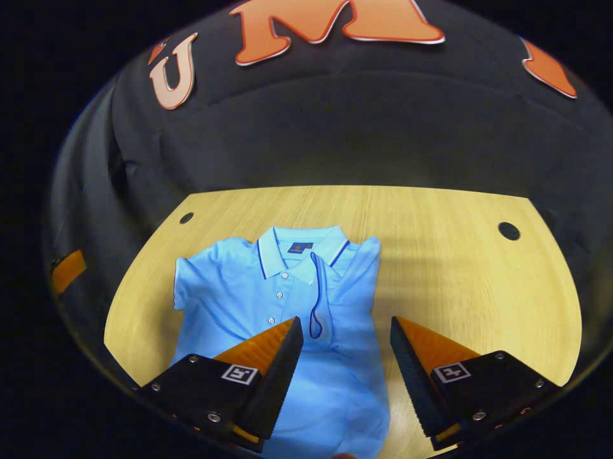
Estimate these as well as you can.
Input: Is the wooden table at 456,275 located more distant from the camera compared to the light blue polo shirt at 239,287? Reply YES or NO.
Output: NO
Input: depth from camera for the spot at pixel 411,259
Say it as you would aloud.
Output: two hundred seventy-seven millimetres
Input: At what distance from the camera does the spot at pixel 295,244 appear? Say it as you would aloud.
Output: three hundred fifty-six millimetres
